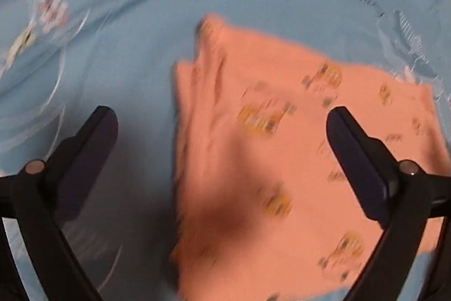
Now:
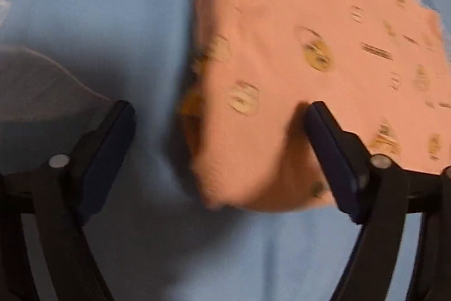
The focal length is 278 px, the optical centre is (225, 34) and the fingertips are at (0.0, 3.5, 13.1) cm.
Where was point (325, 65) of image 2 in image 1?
[285, 211]
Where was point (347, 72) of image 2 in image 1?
[309, 208]
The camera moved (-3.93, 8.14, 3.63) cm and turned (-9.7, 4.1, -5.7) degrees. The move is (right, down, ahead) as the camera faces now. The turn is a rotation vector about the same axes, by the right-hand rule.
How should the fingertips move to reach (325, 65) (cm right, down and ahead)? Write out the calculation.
Match in image 1: (285, 211)
Lens distortion: too large to triangulate
Estimated depth ≈ 14.9 cm
Right of the camera ≈ 5.7 cm
Down from the camera ≈ 1.8 cm
From the fingertips = (right, down, depth) − fingertips = (5.7, 1.8, 14.9) − (0.0, 3.5, 13.1) = (5.7, -1.7, 1.8) cm
Would the fingertips close on that exact spot? no
